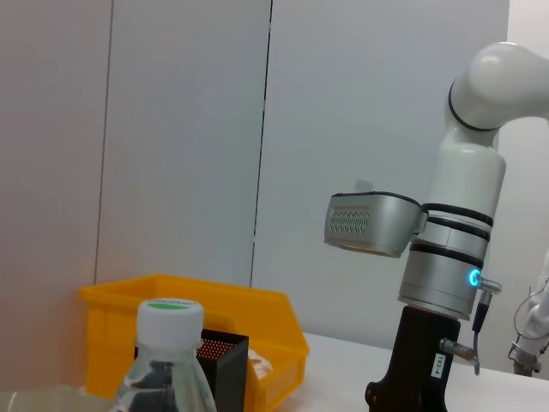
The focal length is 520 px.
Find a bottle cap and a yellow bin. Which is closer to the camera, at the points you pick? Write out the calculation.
Bottle cap: pixel (170, 324), depth ≈ 23.9 cm
Yellow bin: pixel (256, 313), depth ≈ 61.5 cm
Depths: 23.9 < 61.5
Answer: bottle cap
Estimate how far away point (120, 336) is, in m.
0.54
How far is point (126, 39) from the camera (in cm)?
62.6
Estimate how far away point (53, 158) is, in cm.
53.7
